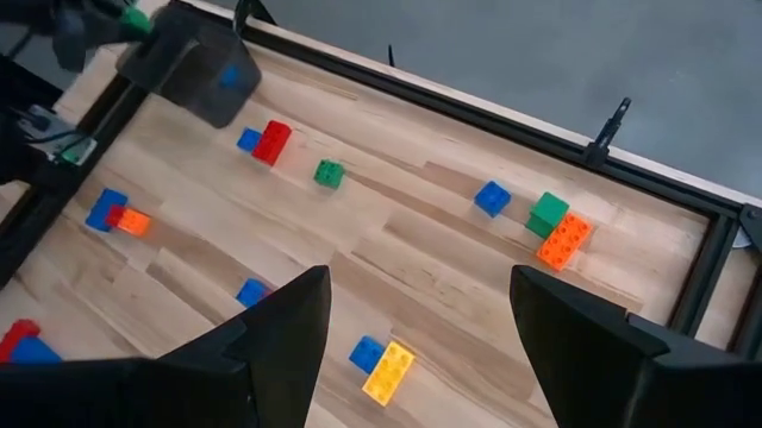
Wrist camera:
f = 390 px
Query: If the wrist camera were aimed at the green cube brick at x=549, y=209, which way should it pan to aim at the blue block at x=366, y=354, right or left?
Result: Left
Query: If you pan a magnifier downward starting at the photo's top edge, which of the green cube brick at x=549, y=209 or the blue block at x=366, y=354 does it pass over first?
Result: The green cube brick
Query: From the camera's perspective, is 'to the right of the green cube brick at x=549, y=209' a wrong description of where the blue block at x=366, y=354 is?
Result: Yes
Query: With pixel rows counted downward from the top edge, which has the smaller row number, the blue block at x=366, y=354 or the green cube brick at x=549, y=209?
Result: The green cube brick
